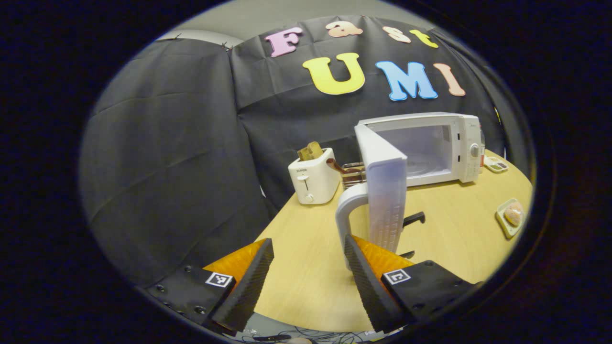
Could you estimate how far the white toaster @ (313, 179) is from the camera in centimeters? 49.9
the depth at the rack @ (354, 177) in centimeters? 49.9
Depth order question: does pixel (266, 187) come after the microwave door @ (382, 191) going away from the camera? yep
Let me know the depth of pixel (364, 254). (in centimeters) 10.3
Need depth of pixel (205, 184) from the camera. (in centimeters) 60.9
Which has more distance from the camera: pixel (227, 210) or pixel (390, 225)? pixel (227, 210)
